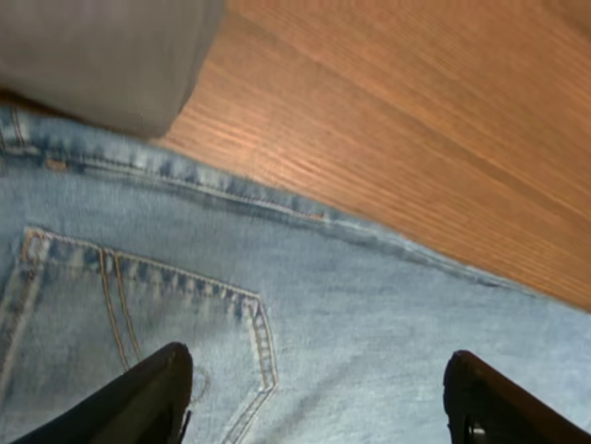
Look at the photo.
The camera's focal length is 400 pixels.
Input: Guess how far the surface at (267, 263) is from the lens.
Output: 24 cm
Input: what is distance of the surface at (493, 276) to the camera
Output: 32 cm
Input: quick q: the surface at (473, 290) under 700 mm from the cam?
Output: yes
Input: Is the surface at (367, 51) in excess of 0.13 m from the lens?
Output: yes
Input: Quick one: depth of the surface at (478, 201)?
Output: 31 cm
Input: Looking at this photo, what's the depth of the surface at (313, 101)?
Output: 25 cm
